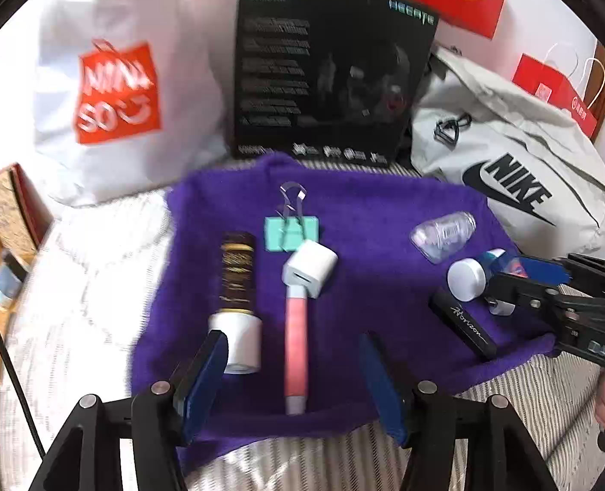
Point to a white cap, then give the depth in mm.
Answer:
(239, 342), 133 mm

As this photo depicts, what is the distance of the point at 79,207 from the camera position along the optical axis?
0.225m

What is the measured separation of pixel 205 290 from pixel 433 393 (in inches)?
5.94

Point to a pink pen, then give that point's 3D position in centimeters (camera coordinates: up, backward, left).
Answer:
(296, 339), at (-5.5, -14.8, 0.3)

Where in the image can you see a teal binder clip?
(291,231)

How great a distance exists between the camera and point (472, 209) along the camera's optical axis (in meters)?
0.266

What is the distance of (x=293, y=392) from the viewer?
12.7 centimetres

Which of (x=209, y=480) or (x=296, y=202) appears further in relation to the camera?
(x=296, y=202)

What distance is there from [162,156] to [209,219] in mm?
88

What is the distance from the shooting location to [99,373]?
0.127 m

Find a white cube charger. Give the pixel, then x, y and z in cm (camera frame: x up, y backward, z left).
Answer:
[309,268], at (-1.5, -17.3, -0.5)

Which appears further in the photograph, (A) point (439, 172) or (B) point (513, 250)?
(A) point (439, 172)

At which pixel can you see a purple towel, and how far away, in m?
(384, 236), 0.239 m

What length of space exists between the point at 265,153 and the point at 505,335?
0.324 meters

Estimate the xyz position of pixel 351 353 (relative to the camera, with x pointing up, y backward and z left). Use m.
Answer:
(-0.071, -0.163, -0.033)

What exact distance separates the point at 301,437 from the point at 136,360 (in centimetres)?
10.3

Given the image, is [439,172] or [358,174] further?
[439,172]

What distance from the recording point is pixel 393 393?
0.069 m

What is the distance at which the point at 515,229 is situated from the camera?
260 mm

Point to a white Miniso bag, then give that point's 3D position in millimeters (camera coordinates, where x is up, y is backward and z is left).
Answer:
[126, 85], at (125, -139, 130)

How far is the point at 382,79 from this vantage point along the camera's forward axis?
9.42 inches

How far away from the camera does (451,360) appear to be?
0.164 m

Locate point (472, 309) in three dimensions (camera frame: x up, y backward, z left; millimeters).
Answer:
(-54, -197, -153)
